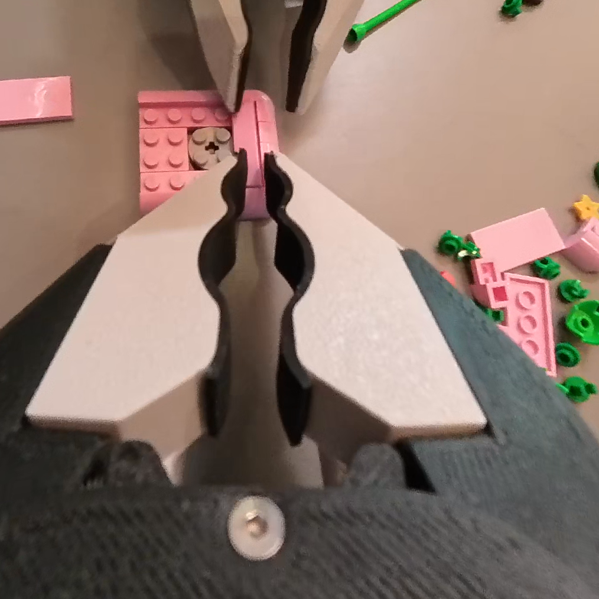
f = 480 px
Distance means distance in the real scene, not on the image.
Next, the distance between the spot at (86, 318) and the spot at (144, 378). Answer: 0.017 m
Tell me how far into the scene the spot at (116, 126) sits, measured from the camera. Answer: 0.153 m
I need to know if the spot at (218, 31) is closer than 0.06 m to the camera. True or false? Answer: False
